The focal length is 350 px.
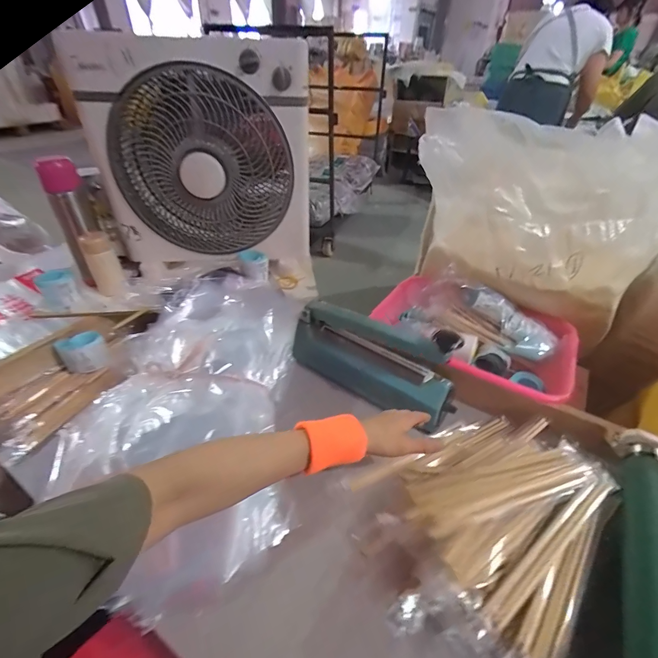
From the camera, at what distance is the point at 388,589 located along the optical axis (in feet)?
1.299

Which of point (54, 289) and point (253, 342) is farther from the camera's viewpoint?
point (54, 289)

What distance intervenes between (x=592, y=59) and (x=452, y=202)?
77.10 inches

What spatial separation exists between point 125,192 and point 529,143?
872mm

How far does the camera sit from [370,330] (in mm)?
592

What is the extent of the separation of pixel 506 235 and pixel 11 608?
732 mm

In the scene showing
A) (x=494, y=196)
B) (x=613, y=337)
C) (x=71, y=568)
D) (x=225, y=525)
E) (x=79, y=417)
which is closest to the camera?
(x=71, y=568)

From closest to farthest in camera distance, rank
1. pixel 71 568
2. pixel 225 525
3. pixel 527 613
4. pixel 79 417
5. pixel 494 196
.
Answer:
pixel 71 568 < pixel 527 613 < pixel 225 525 < pixel 79 417 < pixel 494 196

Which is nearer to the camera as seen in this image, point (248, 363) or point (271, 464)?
point (271, 464)

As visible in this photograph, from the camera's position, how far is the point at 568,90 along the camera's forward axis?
73.70 inches

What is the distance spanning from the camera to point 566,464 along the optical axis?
42.7cm

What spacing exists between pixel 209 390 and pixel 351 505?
0.836 feet

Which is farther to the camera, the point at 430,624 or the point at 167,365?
the point at 167,365

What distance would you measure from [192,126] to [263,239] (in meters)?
0.238

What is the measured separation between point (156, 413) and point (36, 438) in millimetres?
228

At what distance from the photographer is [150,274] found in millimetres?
776

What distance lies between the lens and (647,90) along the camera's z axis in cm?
190.9

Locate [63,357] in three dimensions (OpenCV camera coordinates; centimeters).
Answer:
(-46.8, 5.1, 60.9)

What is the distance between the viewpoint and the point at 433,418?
1.772ft

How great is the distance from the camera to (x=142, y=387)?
1.641ft

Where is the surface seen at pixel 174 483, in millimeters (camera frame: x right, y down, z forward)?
(-144, 144, 322)

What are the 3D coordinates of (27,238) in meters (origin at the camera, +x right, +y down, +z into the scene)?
(-0.991, -0.297, 1.138)

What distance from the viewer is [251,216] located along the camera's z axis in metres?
0.725
